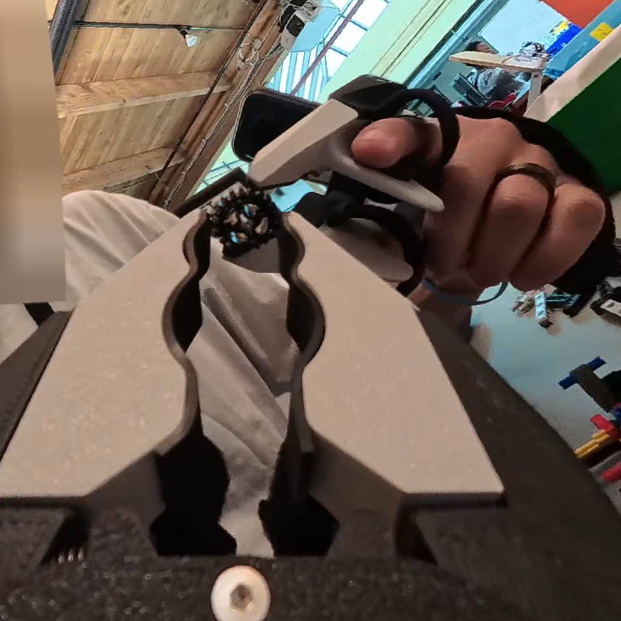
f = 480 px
[request] Length of the straight line joining point (182, 506) and point (91, 78) (cm)? Answer in a sentence.
[reply] Point (91, 78) lies at a distance from point (182, 506) of about 451.3 centimeters.
[request] Length of the straight line joining point (507, 198) and point (570, 501) (cm)? Answer in a sentence.
[reply] Point (570, 501) lies at a distance from point (507, 198) of about 15.9 centimeters.
[request] Length of the straight line joining point (455, 174) and point (240, 428) (cm)? Answer in a sentence.
[reply] Point (240, 428) lies at a distance from point (455, 174) of about 30.8 centimeters.
[request] Which is nearest the camera out of point (521, 91) and point (455, 174)? Answer in a sentence.
[reply] Of point (521, 91) and point (455, 174), the lower depth value goes to point (455, 174).
[request] which is deeper point (240, 428) or point (91, 78)
Answer in a sentence.
[reply] Ranking point (240, 428) and point (91, 78) by depth, the farther comes out as point (91, 78).
[request] Point (507, 198) or point (182, 506): which one is nearer the camera? Answer in a sentence.
[reply] In this photo, of point (507, 198) and point (182, 506), the one closer to the camera is point (507, 198).
[request] What depth does the camera see point (570, 501) at (cm)? Answer in a sentence.
[reply] From where the picture was taken, point (570, 501) is about 7.0 centimeters away.
